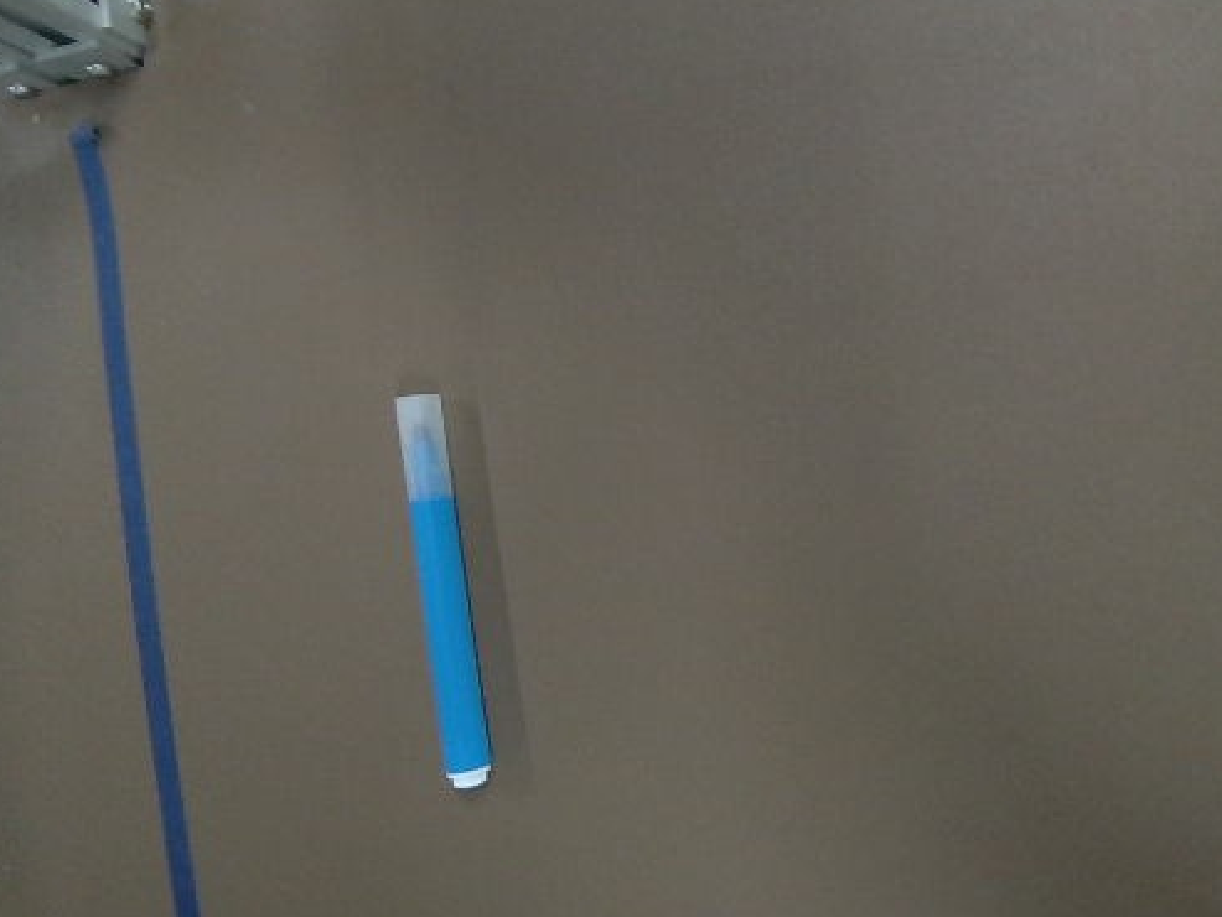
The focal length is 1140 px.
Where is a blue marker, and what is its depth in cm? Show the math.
Position in the image: (447, 601)
Endpoints: (415, 394), (471, 789)
Span in the image = √((471 - 415)² + (789 - 394)²) = 399 px
Physical span ≈ 13.3 cm
Distance from the camera = focal length × physical span / span in the image = 1140 × 13.3 / 399 = 38.0 cm
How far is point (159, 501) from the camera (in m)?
0.417
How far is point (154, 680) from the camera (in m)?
0.419
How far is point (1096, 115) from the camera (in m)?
0.344
